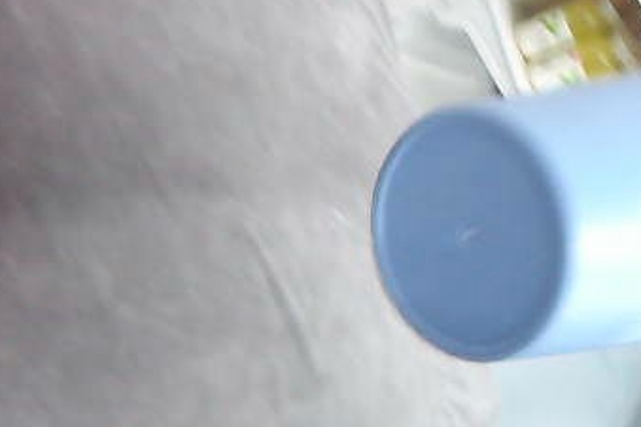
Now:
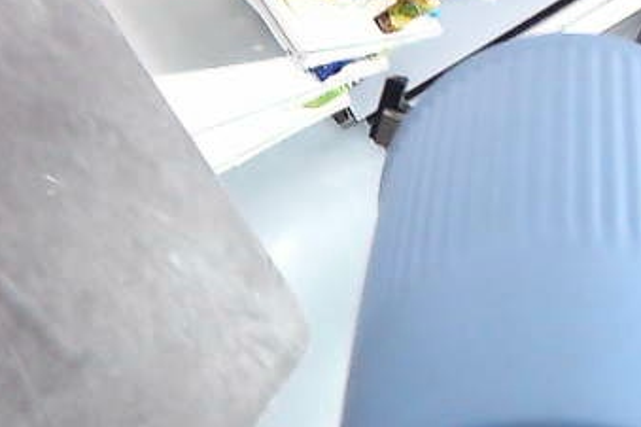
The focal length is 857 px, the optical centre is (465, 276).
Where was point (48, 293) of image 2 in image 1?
[313, 312]
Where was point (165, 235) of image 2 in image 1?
hidden
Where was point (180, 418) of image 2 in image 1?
out of view
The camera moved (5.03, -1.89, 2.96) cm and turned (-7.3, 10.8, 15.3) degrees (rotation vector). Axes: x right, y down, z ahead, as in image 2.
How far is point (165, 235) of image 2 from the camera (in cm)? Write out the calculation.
Same point in image 1: hidden, so can't triangulate
Depth ~ 76.6 cm
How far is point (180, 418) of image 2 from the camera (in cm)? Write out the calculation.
Same point in image 1: out of view, so can't triangulate
Depth ~ 64.7 cm
